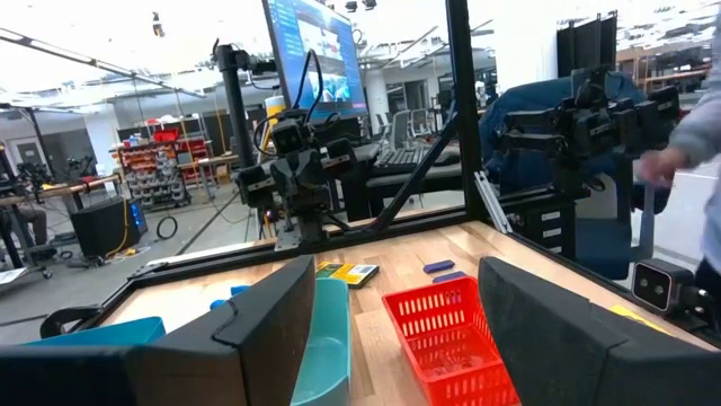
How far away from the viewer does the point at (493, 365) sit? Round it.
28 centimetres

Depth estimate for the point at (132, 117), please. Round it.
412 centimetres

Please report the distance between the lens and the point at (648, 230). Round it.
111 centimetres

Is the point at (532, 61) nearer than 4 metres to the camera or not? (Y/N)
Y

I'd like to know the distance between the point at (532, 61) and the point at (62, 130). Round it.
471 centimetres

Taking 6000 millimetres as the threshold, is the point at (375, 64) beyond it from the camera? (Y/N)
N

